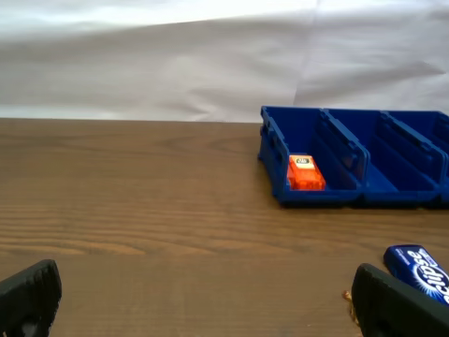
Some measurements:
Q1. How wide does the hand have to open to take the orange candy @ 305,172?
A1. Approximately 45 mm

